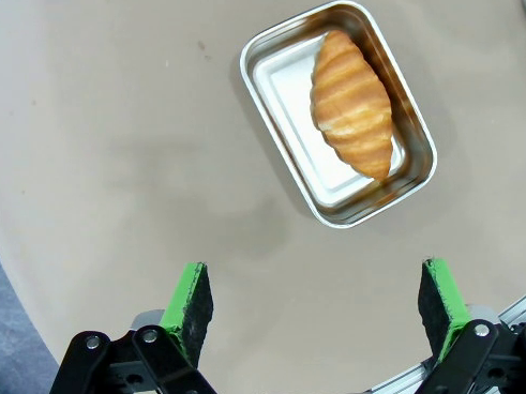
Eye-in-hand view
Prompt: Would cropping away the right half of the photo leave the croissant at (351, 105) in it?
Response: No.

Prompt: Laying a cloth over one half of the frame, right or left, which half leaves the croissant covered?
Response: Right.

